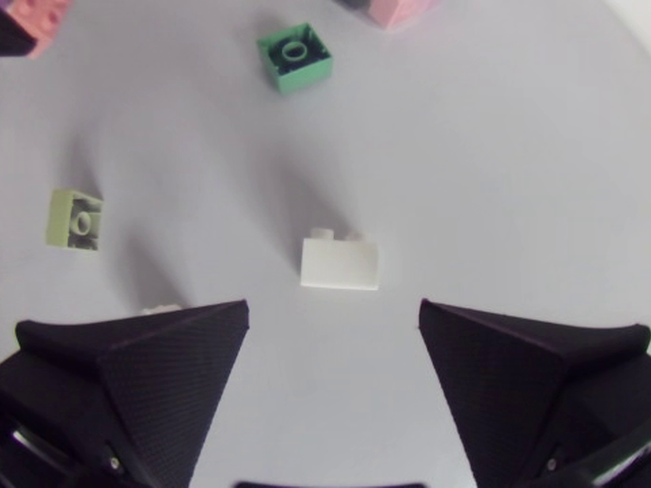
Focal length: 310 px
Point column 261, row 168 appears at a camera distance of 0.156m.
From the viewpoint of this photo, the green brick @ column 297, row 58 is 0.139m away.
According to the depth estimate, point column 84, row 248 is 0.137m from the camera.
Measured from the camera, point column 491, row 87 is 0.165m away.
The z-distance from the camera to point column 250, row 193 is 0.155m.
